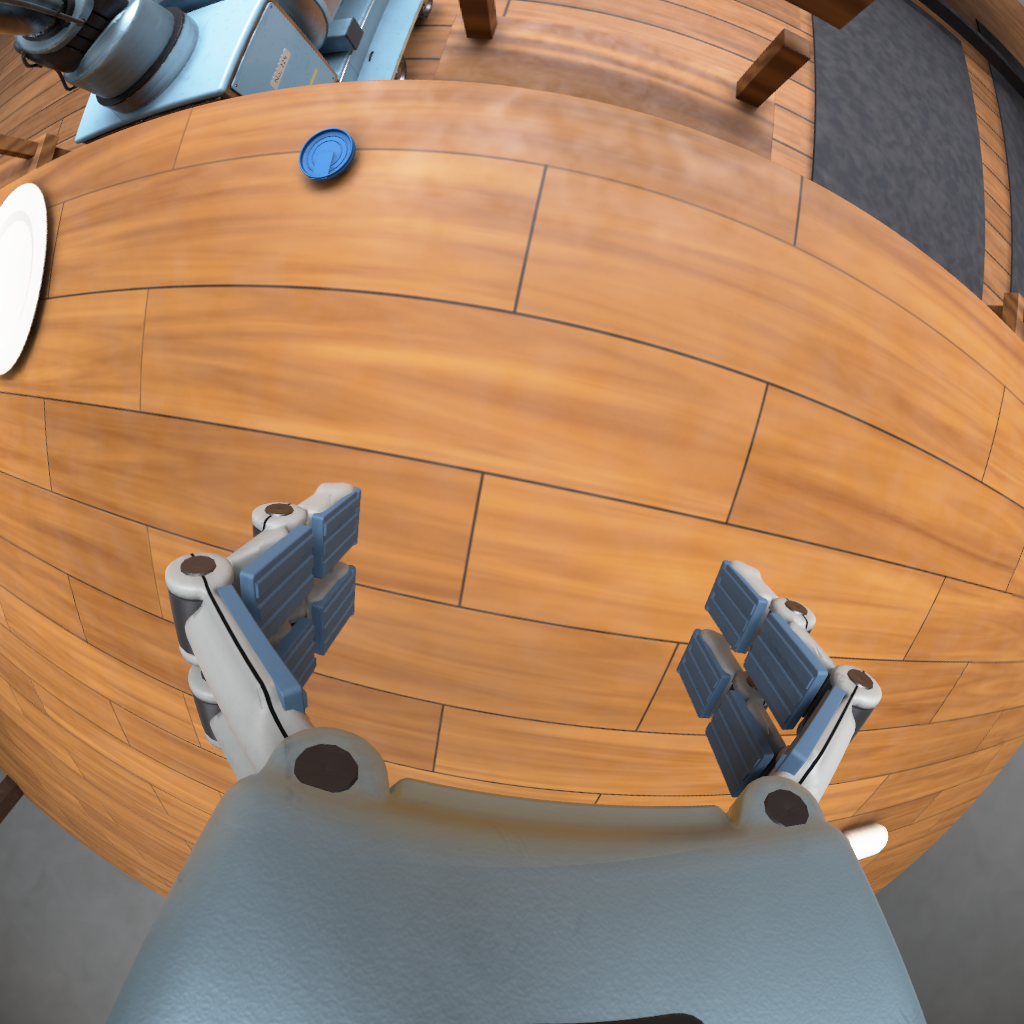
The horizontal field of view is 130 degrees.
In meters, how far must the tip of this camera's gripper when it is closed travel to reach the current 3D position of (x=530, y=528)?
0.21

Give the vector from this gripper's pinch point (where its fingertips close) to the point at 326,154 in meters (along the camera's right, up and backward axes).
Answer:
(-0.148, 0.296, -0.100)

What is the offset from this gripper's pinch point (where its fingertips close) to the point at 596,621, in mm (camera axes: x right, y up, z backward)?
(66, -69, -234)

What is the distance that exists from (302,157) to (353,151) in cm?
4.3

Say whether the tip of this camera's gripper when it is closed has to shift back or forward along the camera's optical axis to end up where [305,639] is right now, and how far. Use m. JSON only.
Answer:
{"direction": "back", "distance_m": 0.038}

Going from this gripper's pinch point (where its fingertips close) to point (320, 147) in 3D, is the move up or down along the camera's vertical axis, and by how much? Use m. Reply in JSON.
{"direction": "up", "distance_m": 0.305}

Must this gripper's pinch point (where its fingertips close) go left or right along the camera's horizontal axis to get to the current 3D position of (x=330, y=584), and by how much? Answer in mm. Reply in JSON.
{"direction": "left", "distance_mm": 63}

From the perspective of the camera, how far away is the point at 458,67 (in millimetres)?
432

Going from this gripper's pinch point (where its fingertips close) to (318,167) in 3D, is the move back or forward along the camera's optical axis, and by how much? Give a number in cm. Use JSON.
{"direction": "forward", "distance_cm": 10.4}

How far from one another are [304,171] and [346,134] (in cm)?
4.3

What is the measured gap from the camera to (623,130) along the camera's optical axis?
0.24 meters

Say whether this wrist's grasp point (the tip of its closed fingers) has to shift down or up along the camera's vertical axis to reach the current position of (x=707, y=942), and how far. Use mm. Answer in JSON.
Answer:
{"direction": "down", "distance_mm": 17}

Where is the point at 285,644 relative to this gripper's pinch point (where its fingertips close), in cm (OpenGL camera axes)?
(-6.5, -0.8, 4.5)

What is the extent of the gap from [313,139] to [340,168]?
44 mm

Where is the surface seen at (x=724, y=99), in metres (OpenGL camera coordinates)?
(0.323, 0.627, -0.428)

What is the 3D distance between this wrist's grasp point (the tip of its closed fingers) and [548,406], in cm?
20.3

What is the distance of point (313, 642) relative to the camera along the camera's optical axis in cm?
11.6

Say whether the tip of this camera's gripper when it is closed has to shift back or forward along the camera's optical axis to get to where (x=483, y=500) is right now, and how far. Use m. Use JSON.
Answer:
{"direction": "forward", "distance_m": 0.201}

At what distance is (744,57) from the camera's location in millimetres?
694

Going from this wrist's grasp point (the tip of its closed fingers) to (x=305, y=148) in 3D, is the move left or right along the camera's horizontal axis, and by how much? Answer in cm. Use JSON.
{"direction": "left", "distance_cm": 16.7}
